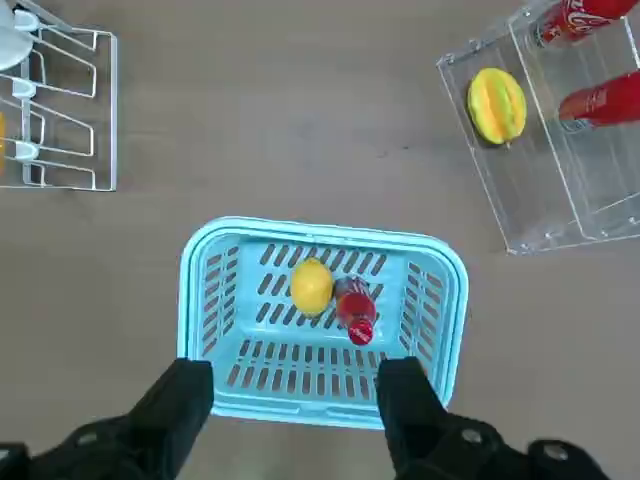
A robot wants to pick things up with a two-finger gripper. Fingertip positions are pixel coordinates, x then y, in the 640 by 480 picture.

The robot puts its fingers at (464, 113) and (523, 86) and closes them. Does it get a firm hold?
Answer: Yes

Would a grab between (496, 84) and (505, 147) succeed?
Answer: No

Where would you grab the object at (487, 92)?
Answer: [[467, 120], [525, 90]]

